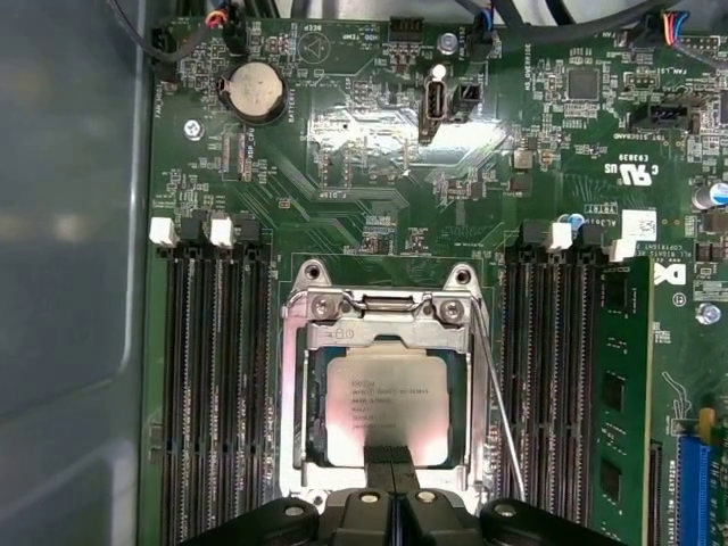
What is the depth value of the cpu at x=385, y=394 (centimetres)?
Roughly 15.9 centimetres
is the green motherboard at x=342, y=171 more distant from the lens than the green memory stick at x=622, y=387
Yes
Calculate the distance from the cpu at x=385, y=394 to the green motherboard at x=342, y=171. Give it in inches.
Roughly 3.3 inches
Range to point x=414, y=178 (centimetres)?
Roughly 16.9 centimetres
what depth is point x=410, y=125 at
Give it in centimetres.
Roughly 16.9 centimetres
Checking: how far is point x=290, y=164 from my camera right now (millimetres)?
Roughly 169 millimetres
